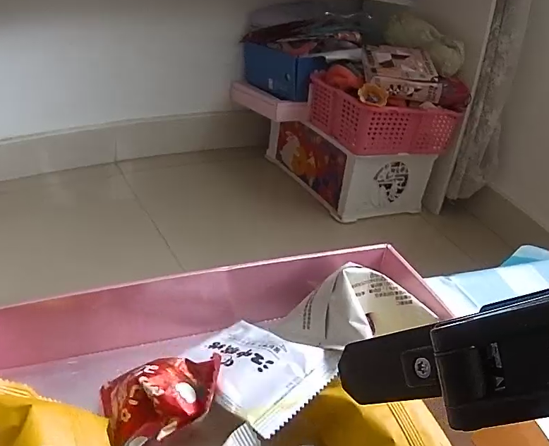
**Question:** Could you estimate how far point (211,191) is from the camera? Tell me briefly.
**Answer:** The camera sees point (211,191) at a depth of 44.8 in.

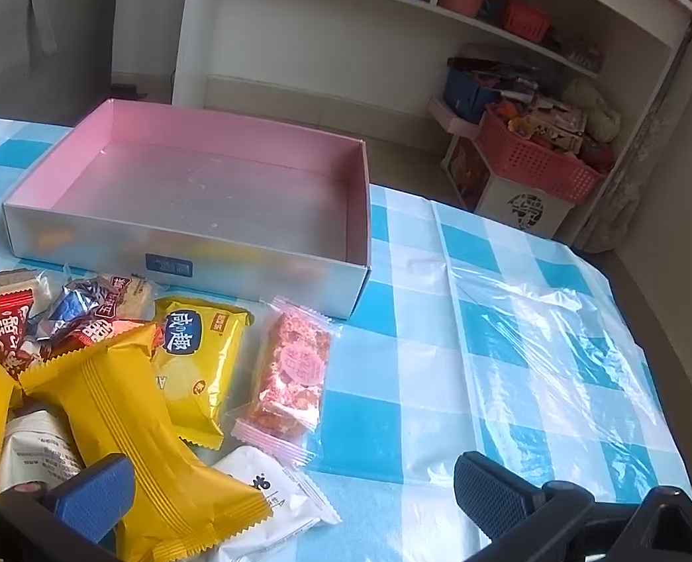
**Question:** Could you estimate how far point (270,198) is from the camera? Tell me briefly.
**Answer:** The camera sees point (270,198) at a depth of 16.7 in.

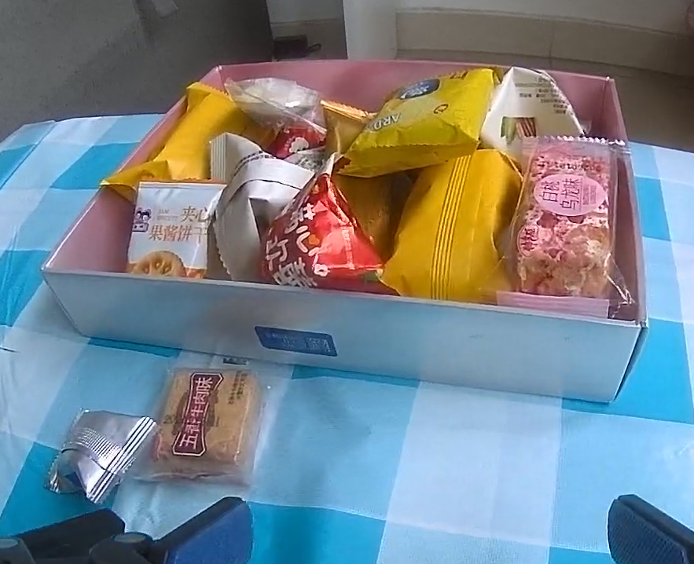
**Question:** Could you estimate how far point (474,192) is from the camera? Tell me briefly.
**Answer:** The camera sees point (474,192) at a depth of 9.2 in.

